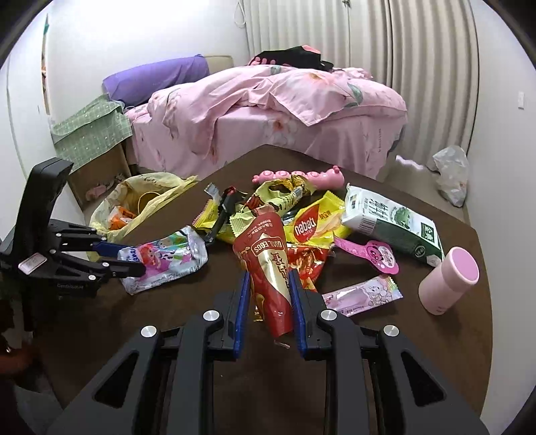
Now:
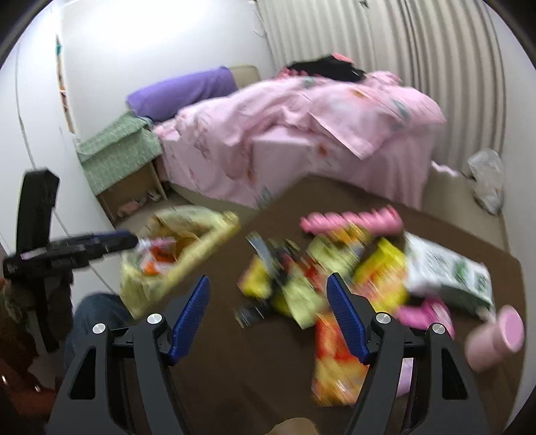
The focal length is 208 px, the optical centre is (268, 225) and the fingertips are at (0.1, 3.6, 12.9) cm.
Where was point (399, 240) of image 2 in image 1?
[341, 192]
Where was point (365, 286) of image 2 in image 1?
[305, 222]
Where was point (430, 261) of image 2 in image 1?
[370, 204]
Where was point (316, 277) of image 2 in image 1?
[257, 208]
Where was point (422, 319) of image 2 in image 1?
[363, 250]
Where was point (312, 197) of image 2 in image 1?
[264, 160]
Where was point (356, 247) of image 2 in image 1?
[297, 190]
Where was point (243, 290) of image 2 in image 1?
[196, 225]
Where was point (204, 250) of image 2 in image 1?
[164, 198]
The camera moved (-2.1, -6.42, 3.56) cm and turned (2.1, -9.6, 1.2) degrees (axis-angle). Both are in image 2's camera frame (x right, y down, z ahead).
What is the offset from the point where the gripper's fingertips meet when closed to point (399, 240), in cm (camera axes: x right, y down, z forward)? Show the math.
In image 1: (341, 192)
Lens distortion: too large to triangulate
Depth by eye ≈ 26.2 cm
Right of the camera ≈ 19.3 cm
Down from the camera ≈ 2.3 cm
Offset = (right, down, depth) − fingertips = (19.3, 2.3, 26.2) − (0.1, 3.6, 12.9) = (19.2, -1.3, 13.3) cm
Would the fingertips close on that exact spot? no
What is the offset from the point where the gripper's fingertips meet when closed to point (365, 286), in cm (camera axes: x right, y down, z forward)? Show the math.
In image 1: (305, 222)
Lens distortion: too large to triangulate
Depth by eye ≈ 20.8 cm
Right of the camera ≈ 11.0 cm
Down from the camera ≈ 6.9 cm
Offset = (right, down, depth) − fingertips = (11.0, 6.9, 20.8) − (0.1, 3.6, 12.9) = (10.9, 3.3, 7.9) cm
Would the fingertips close on that exact spot? no
